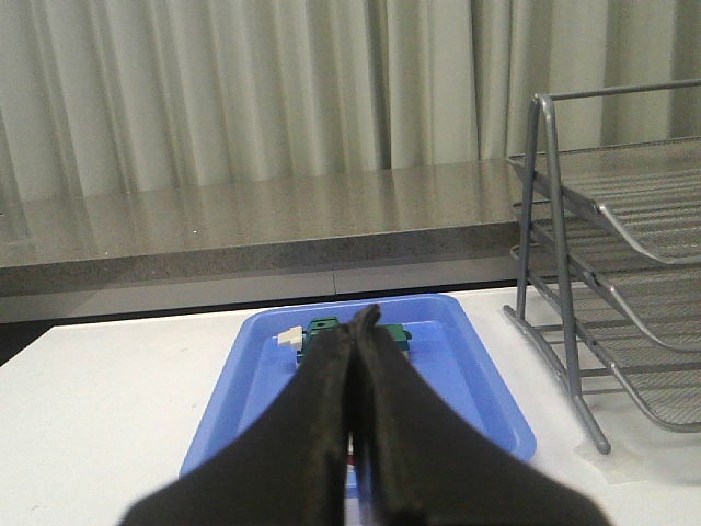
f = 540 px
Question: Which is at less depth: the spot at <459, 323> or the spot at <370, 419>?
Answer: The spot at <370, 419>, it seems.

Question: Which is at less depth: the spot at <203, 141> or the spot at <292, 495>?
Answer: The spot at <292, 495>, it seems.

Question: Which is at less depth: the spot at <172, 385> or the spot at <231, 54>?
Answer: The spot at <172, 385>, it seems.

